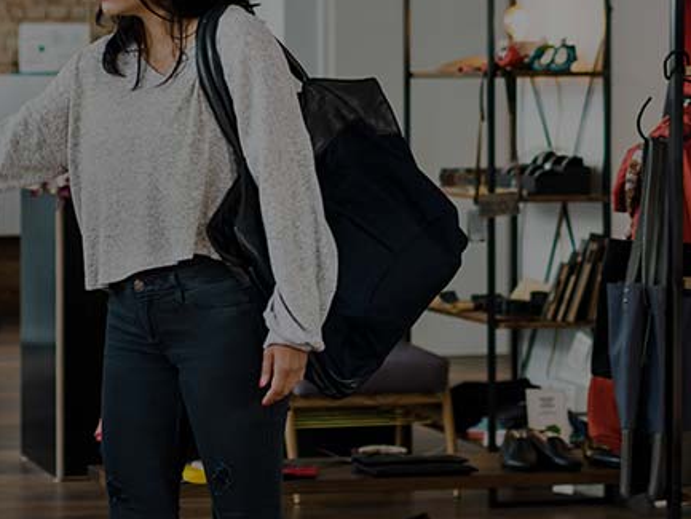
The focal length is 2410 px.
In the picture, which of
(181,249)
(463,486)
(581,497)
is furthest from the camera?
(581,497)

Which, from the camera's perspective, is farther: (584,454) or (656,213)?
(584,454)

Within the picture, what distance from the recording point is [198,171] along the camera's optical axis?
3562mm

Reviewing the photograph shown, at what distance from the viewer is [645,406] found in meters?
4.09

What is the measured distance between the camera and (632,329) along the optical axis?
407 cm

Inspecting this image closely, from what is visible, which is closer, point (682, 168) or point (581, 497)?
point (682, 168)

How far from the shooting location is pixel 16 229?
48.4ft

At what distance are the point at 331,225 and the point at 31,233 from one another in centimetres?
455

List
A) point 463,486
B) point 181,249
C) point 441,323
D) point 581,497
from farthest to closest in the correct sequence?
1. point 441,323
2. point 581,497
3. point 463,486
4. point 181,249

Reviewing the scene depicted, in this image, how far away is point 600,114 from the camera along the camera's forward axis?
800 cm

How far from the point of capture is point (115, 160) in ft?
11.8

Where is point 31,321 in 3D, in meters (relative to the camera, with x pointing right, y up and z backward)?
(-1.07, -0.21, -8.19)

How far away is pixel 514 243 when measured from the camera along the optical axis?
316 inches

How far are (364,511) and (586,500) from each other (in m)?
0.73

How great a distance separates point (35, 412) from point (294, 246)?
476cm

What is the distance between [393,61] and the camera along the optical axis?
11895mm

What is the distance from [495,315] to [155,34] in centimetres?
408

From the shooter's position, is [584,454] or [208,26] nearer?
[208,26]

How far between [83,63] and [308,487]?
2362 millimetres

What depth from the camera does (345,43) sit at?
11825mm

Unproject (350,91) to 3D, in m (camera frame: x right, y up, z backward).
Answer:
(0.01, 0.27, -3.82)

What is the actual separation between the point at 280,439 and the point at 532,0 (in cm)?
504

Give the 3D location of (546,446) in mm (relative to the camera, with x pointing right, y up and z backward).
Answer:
(559, -519, -6727)
